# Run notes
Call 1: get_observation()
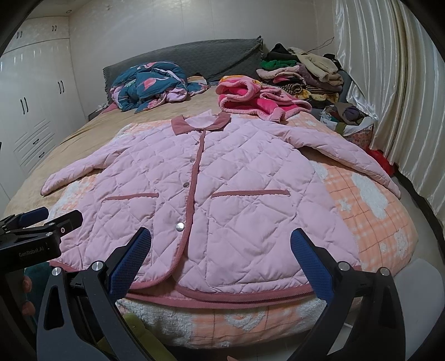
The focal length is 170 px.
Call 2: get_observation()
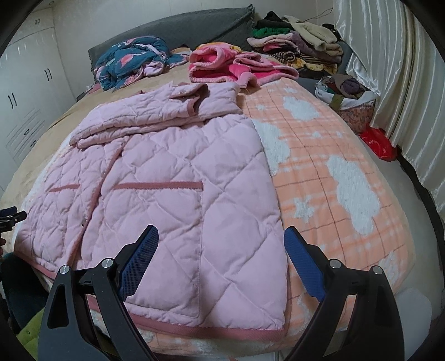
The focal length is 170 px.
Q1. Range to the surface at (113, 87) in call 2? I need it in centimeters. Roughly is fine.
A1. That's 107 centimeters.

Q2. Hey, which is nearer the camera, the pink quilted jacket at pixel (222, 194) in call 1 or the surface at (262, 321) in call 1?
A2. Pretty sure it's the surface at (262, 321) in call 1.

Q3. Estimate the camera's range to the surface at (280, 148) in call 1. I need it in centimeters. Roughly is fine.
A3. Close to 41 centimeters.

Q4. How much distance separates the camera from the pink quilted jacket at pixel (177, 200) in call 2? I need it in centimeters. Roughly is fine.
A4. It's roughly 20 centimeters from the lens.

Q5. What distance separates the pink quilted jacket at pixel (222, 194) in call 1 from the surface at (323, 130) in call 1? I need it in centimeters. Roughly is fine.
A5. They're about 54 centimeters apart.

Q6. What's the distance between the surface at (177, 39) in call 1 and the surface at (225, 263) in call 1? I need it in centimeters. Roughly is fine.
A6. Estimated: 251 centimeters.

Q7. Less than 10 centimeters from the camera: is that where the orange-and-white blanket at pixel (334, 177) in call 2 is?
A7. No

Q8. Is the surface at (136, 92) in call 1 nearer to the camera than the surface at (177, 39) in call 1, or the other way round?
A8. The surface at (136, 92) in call 1, it seems.

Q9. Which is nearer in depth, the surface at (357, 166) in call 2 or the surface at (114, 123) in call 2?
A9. I'd say the surface at (357, 166) in call 2.

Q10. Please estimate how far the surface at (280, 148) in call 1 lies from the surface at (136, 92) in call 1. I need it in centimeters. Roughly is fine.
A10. It's about 138 centimeters.

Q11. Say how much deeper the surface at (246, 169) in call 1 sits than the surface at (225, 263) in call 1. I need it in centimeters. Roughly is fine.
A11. Looks like 15 centimeters.

